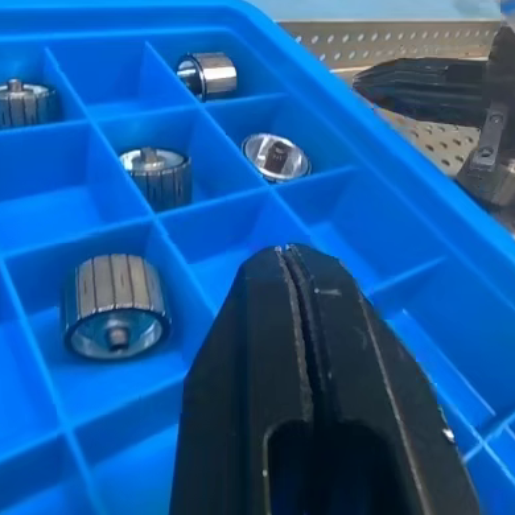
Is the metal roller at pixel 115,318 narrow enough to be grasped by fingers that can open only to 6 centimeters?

Yes

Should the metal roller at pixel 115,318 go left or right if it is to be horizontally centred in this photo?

right

